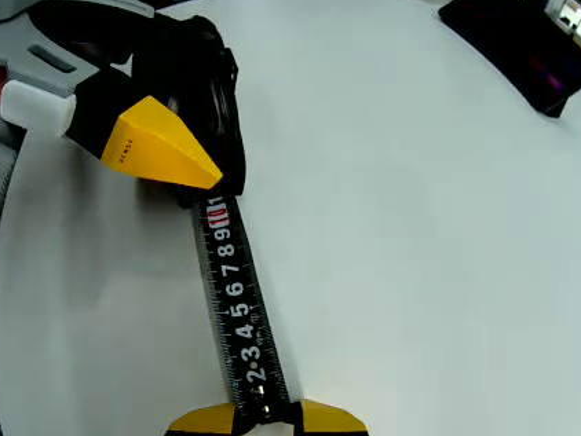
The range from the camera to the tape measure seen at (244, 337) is 11.6 centimeters.
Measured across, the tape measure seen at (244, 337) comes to 2.2 centimeters.
